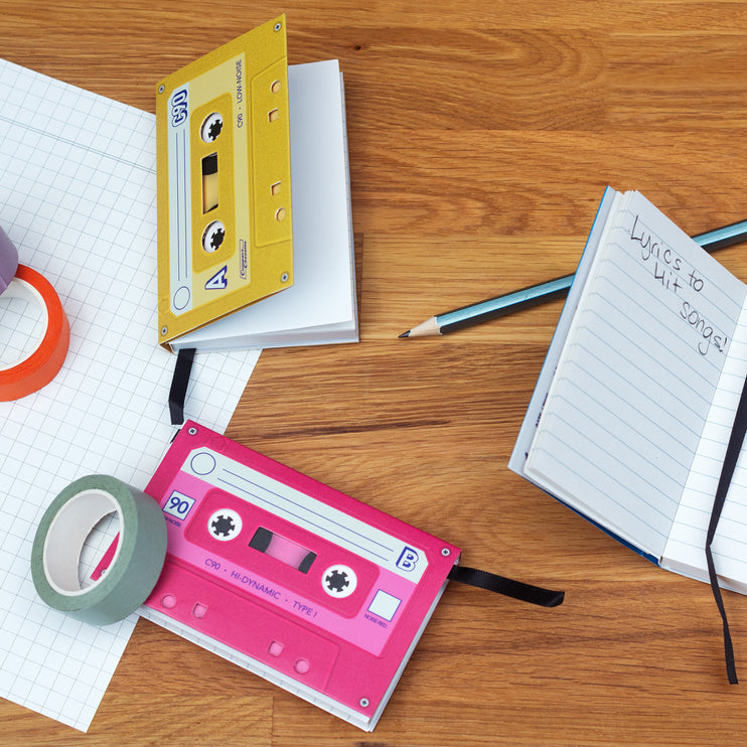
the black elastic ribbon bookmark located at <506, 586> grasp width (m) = 0.005
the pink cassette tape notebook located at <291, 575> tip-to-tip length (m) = 0.109
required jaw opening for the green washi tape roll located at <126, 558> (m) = 0.047
